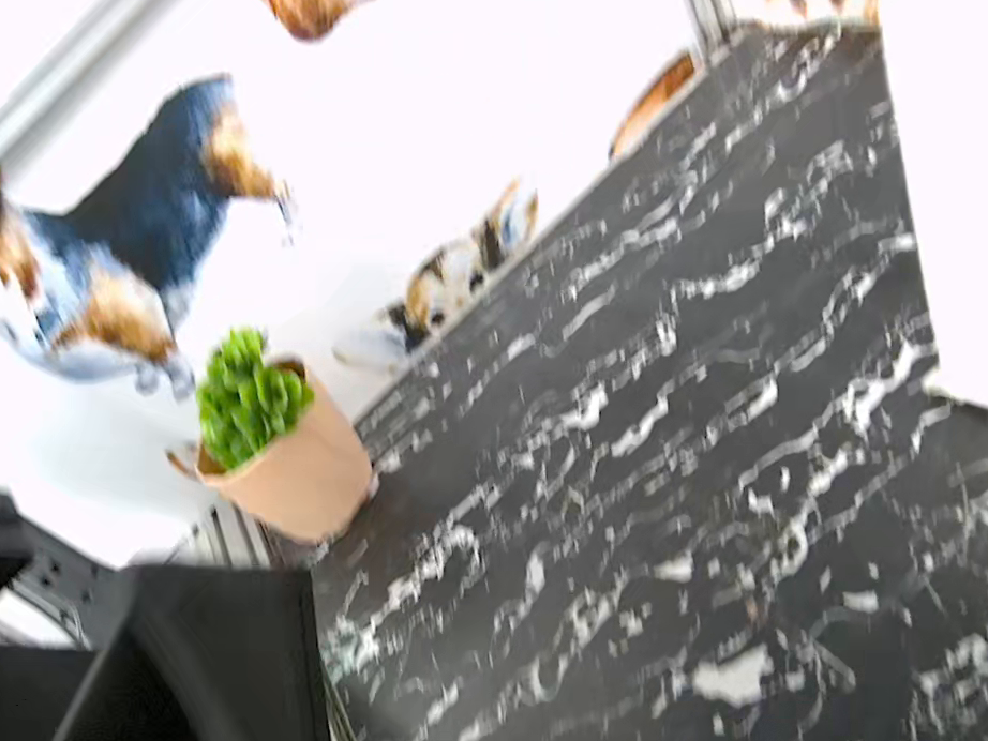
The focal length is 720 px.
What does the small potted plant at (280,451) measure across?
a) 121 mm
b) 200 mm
a
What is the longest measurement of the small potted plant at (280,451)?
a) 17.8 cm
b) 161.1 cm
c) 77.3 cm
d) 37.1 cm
a
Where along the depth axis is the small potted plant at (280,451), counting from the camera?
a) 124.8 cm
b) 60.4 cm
b
